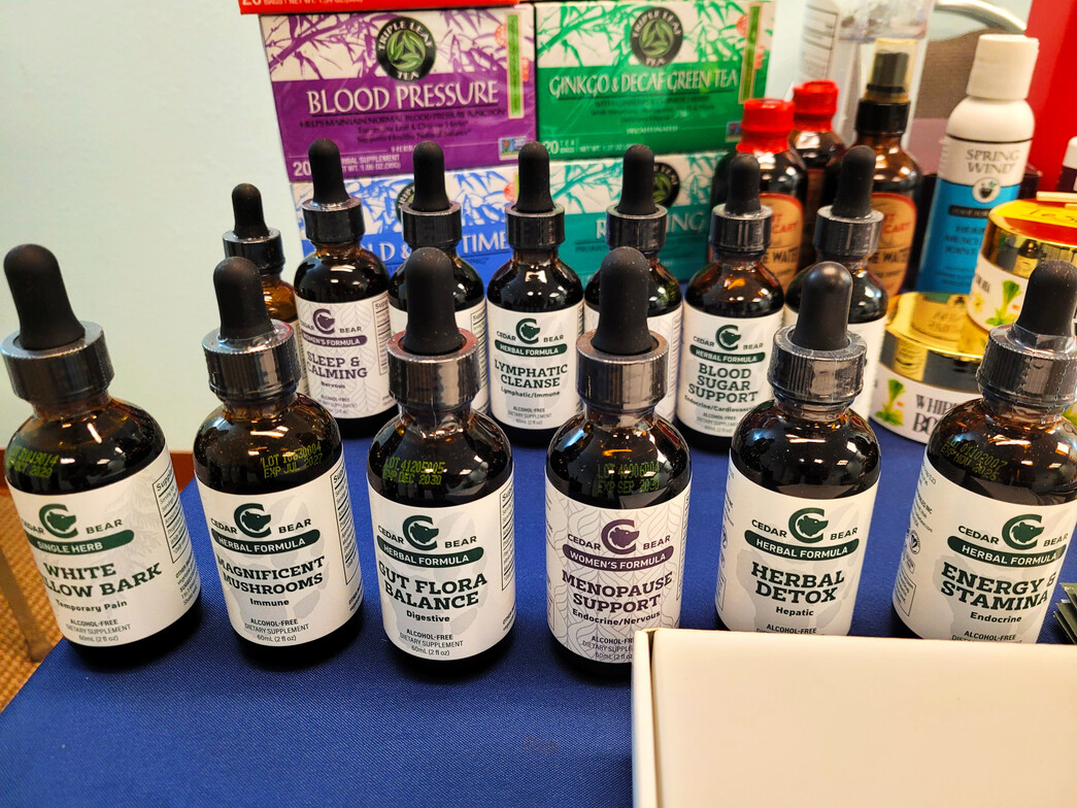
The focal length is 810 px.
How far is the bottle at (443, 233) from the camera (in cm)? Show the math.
Edge pixels: (424, 141), (484, 412)
Actual size ≈ 11.6 cm
Size in pixels = √((484 − 424)² + (412 − 141)²) = 278 px
Depth = focal length × actual size / size in pixels = 810 × 11.6 / 278 = 33.8 cm
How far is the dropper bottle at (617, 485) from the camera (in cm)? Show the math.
Edge pixels: (617, 248), (617, 673)
Actual size ≈ 11.3 cm
Size in pixels = 673 − 248 = 425 px
Depth = focal length × actual size / size in pixels = 810 × 11.3 / 425 = 21.5 cm
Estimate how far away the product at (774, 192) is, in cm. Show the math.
Edge pixels: (790, 101), (772, 273)
Actual size ≈ 9.3 cm
Size in pixels = √((790 − 772)² + (273 − 101)²) = 173 px
Depth = focal length × actual size / size in pixels = 810 × 9.3 / 173 = 43.5 cm
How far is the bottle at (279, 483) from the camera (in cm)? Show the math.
Edge pixels: (236, 257), (301, 660)
Actual size ≈ 11.2 cm
Size in pixels = √((301 − 236)² + (660 − 257)²) = 408 px
Depth = focal length × actual size / size in pixels = 810 × 11.2 / 408 = 22.2 cm
